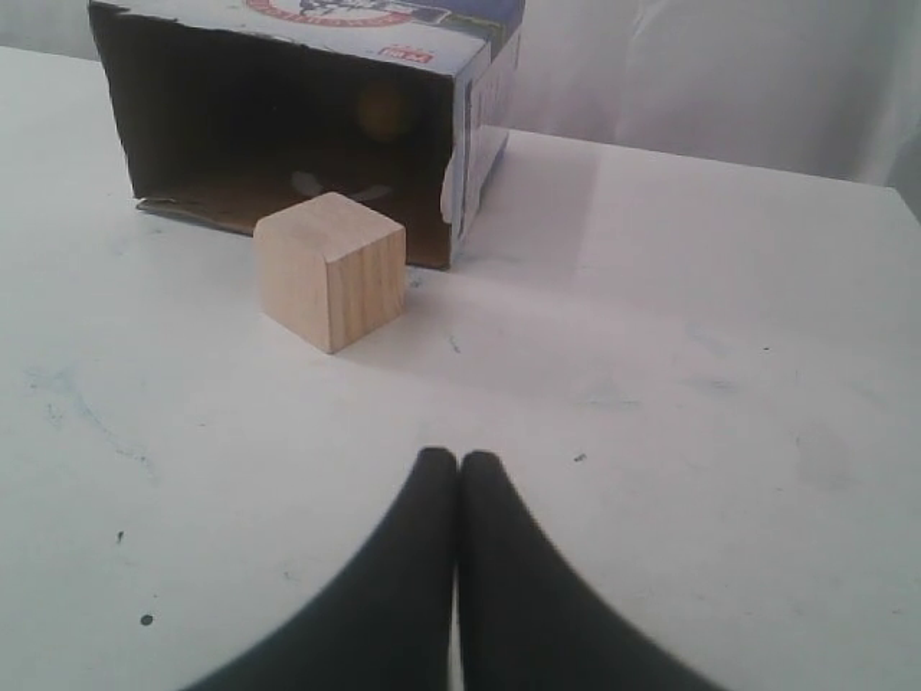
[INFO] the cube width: 84 mm
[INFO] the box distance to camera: 506 mm
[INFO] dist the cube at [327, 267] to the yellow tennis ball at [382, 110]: 304 mm
